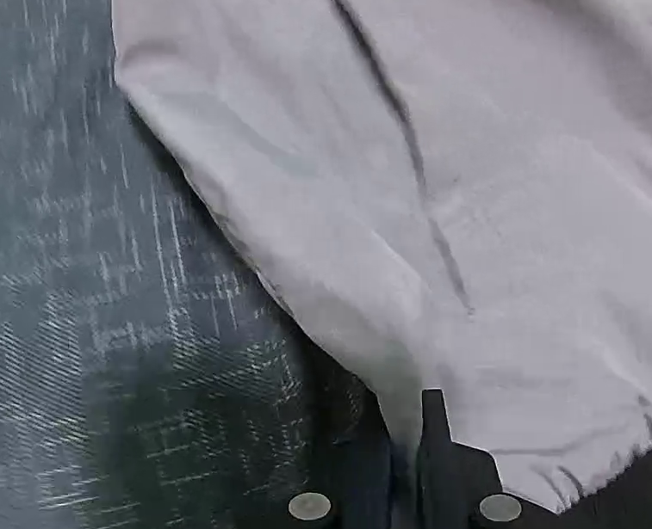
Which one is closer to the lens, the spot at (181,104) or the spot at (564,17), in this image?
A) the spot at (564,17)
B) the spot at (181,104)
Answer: B)
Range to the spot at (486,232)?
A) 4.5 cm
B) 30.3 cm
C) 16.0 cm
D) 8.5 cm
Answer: C)
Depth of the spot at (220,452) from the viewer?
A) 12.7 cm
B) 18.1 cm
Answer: A)
